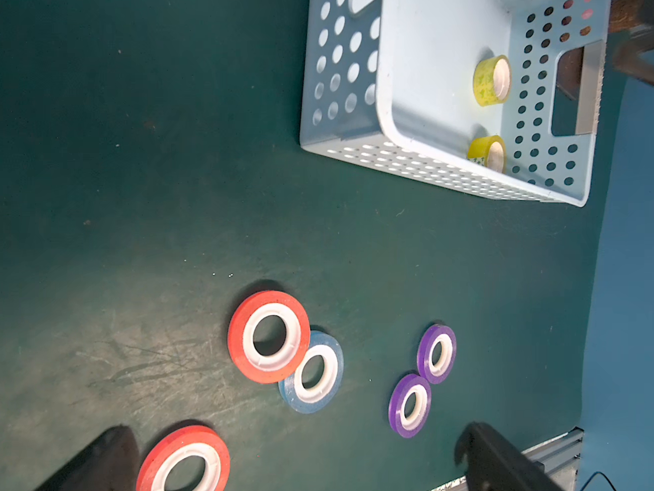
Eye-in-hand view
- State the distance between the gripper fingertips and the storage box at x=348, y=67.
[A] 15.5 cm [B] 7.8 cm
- A
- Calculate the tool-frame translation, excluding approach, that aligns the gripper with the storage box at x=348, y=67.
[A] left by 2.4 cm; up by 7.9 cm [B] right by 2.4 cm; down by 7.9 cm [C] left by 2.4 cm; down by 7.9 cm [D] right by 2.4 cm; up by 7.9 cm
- D
